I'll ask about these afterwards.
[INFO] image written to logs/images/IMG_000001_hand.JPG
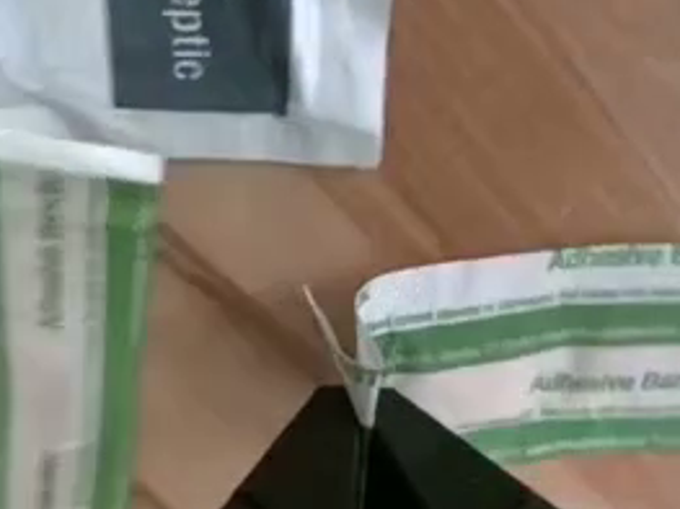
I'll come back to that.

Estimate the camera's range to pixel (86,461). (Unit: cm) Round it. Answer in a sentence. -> It's about 13 centimeters away.
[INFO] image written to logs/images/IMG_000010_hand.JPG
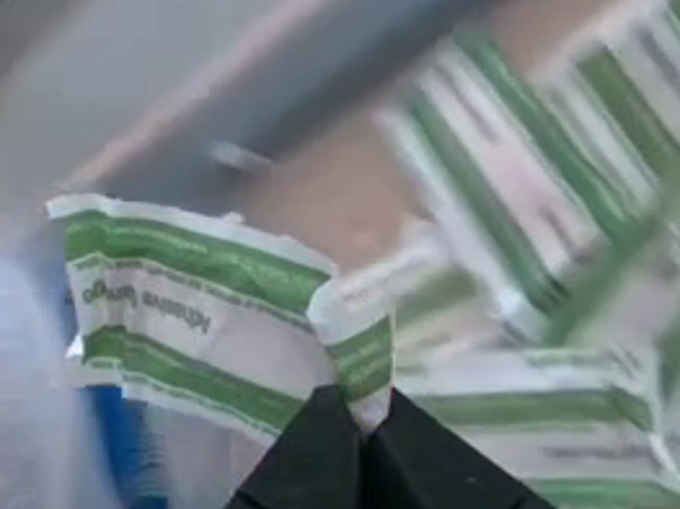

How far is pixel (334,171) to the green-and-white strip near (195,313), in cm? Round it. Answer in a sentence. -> My estimate is 11 centimeters.
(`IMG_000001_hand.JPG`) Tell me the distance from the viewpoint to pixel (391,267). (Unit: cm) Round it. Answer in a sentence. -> Pixel (391,267) sits about 11 centimeters away.
